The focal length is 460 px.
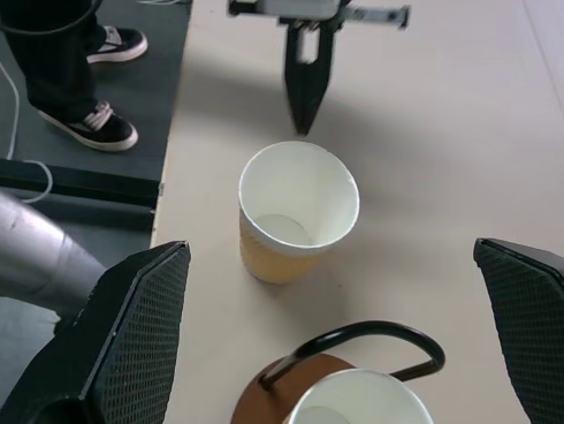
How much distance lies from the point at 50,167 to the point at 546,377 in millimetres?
1145

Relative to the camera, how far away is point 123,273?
3.14 inches

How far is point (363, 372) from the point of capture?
212mm

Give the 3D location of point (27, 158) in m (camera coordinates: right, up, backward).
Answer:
(-0.657, 0.138, -1.166)

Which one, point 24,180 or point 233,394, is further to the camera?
point 24,180

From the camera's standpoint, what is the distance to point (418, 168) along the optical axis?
0.391 metres

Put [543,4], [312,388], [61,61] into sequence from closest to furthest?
[312,388] → [543,4] → [61,61]

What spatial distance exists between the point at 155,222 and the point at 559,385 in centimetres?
29.0

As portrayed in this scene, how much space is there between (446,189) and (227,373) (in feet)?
0.772

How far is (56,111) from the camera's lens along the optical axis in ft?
3.720

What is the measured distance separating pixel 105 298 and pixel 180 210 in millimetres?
266

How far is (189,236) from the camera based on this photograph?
0.327 m

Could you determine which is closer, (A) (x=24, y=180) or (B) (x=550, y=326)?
(B) (x=550, y=326)

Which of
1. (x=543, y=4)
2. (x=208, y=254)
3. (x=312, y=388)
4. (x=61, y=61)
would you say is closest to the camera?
(x=312, y=388)

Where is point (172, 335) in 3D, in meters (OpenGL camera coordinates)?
(-0.021, -0.024, -0.089)

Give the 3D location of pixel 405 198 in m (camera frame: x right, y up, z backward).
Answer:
(0.102, 0.011, -0.374)

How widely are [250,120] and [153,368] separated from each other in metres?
0.324

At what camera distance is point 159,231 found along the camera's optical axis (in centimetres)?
32.4

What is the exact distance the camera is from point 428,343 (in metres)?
0.195

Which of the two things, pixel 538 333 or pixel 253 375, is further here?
pixel 253 375

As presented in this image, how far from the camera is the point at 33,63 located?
3.285ft

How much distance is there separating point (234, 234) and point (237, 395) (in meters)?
0.111

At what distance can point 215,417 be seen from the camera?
273 millimetres
